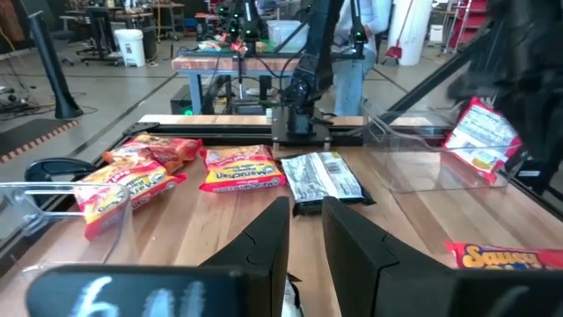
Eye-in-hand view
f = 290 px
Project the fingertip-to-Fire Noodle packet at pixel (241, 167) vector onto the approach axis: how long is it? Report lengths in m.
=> 0.348m
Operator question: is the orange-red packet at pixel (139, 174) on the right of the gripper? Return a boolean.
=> false
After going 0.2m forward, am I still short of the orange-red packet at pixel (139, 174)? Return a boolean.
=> true
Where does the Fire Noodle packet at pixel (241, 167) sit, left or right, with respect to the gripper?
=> left
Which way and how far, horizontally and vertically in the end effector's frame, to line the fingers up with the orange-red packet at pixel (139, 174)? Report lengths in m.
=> 0.225m left and 0.108m down
